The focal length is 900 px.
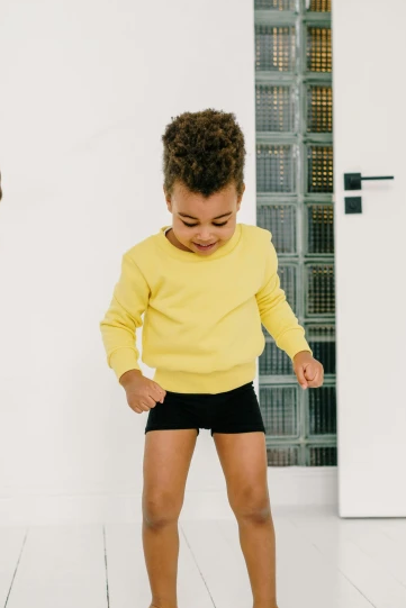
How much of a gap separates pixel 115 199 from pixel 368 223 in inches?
32.1

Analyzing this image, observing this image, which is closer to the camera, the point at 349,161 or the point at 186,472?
the point at 186,472

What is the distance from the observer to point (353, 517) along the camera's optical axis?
113 inches

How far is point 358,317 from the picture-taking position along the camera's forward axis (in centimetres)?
289

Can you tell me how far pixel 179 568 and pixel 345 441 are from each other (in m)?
0.83

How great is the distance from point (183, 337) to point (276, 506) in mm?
1339

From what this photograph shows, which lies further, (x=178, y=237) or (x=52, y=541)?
(x=52, y=541)

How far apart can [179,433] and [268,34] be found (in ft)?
5.54

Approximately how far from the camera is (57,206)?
113 inches

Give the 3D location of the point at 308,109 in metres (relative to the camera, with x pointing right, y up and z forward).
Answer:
(0.36, 0.66, 3.04)

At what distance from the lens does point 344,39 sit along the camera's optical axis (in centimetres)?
289

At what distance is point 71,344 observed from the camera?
287 centimetres

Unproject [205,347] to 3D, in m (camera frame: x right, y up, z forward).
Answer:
(0.00, -0.09, 1.81)

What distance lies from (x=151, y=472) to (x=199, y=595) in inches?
15.2

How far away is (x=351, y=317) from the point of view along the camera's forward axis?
9.46ft

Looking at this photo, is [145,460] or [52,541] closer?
[145,460]

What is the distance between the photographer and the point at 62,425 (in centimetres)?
287

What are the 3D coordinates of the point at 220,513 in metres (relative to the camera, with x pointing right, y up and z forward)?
(0.06, -0.68, 2.89)

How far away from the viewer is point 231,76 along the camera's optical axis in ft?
9.58

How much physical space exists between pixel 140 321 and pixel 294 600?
2.32ft

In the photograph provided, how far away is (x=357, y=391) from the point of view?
289cm
